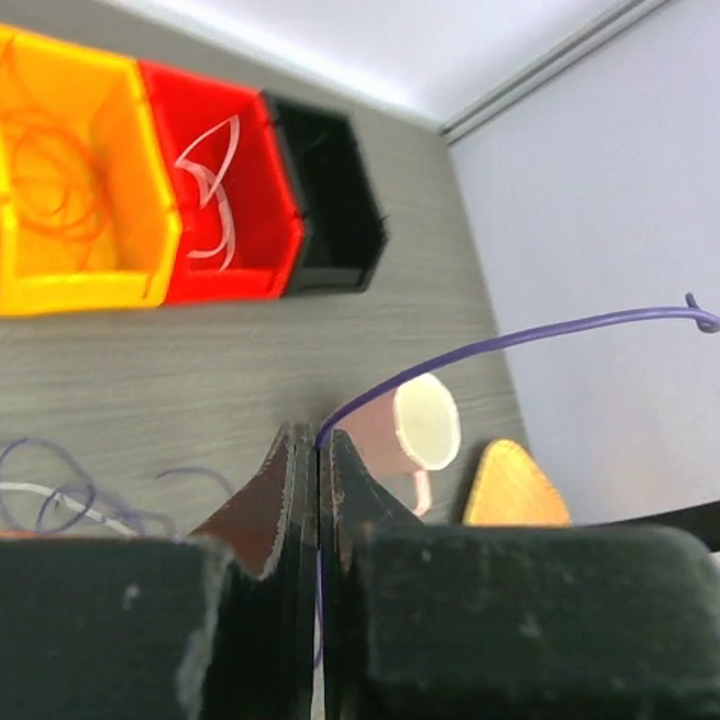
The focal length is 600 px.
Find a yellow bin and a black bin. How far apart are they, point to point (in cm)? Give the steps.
Yellow bin: at (76, 231), depth ~ 45.5 cm
Black bin: at (346, 235), depth ~ 62.7 cm
Gap across the image ~ 21.5 cm
Depth gap = 62.7 - 45.5 = 17.2 cm
Straight-line distance = sqrt(gap across the image**2 + depth gap**2) = sqrt(21.5**2 + 17.2**2) = 27.5 cm
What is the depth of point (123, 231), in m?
0.464
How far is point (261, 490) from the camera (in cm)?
9.7
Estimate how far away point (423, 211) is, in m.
0.804
